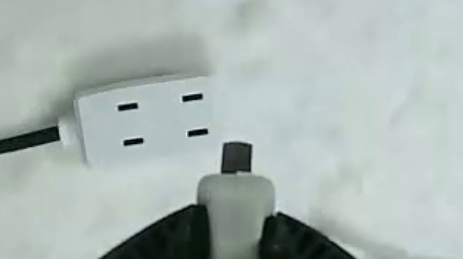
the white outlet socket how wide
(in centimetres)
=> 3.0
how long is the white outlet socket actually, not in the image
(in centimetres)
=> 5.0
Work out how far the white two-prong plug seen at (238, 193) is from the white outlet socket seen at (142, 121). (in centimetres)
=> 11.8
